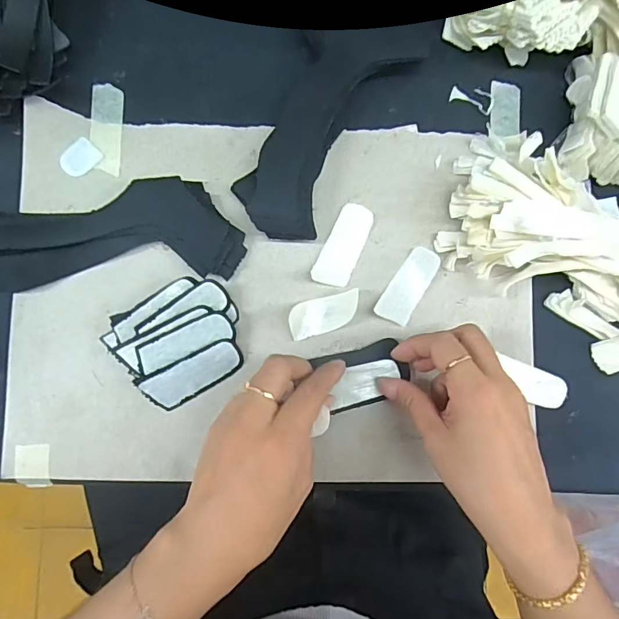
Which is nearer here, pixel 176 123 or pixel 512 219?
pixel 512 219

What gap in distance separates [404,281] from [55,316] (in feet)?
0.859

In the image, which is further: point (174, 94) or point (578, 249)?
point (174, 94)

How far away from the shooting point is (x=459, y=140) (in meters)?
0.370

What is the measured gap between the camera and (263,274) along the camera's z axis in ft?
1.164

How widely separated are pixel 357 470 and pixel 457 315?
140mm

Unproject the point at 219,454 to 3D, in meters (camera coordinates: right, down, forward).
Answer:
(-0.052, 0.084, 0.269)

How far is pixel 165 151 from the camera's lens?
0.361m

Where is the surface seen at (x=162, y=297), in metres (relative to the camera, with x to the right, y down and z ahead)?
(-0.105, -0.009, 0.334)

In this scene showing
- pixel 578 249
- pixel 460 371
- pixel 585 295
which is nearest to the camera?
pixel 460 371

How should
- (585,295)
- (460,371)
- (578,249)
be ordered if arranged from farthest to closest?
(585,295) > (578,249) > (460,371)

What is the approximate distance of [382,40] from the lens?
0.350 m

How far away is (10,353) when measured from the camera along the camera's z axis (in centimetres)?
33.7

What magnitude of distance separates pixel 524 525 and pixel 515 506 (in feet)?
0.036

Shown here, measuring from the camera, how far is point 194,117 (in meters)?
0.367

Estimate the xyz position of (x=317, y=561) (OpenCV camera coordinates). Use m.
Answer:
(0.007, 0.205, 0.379)

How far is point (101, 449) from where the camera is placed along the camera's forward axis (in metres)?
0.336

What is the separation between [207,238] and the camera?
1.119 ft

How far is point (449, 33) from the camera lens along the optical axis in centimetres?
37.4

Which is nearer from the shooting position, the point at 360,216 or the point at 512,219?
the point at 512,219

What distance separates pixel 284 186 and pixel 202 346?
0.419 ft

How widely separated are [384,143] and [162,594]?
13.39 inches

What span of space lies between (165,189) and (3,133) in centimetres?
13.1
